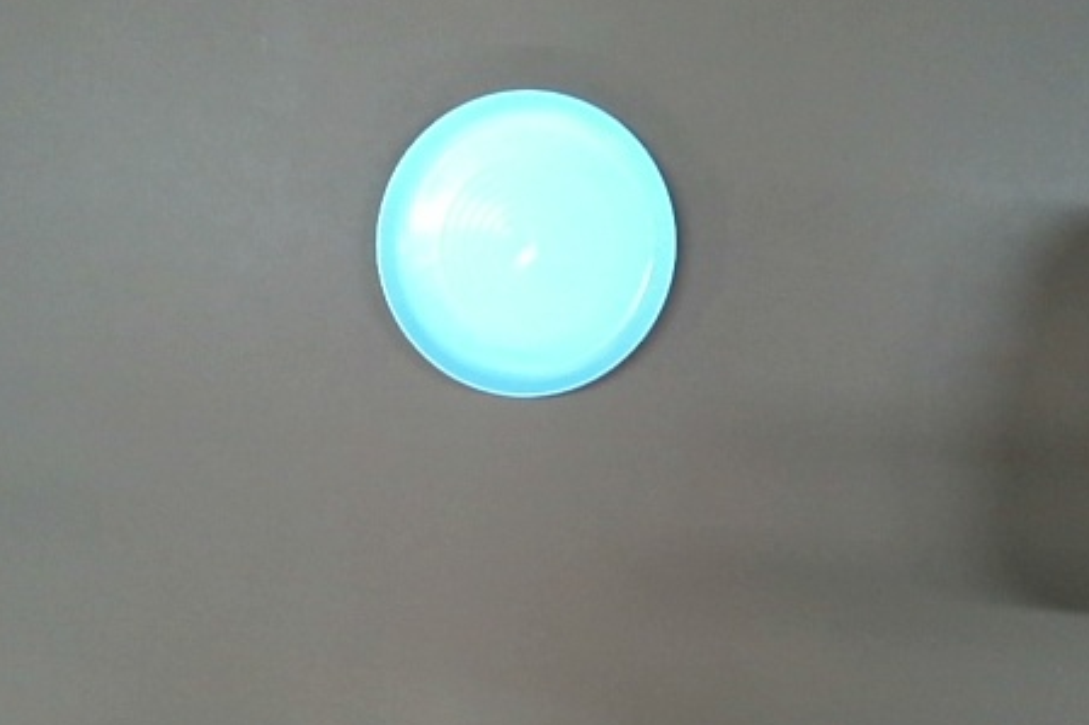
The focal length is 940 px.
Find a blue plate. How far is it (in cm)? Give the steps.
Pixel: (525, 229)
Edges: (418, 350), (633, 136)
Span in the image = sqrt((633 - 418)^2 + (350 - 136)^2) = 303 px
Physical span ≈ 18.6 cm
Depth = focal length * physical span / span in the image = 940 * 18.6 / 303 = 57.7 cm
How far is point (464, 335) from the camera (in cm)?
60.5
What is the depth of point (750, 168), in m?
0.580
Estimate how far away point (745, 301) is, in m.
0.594
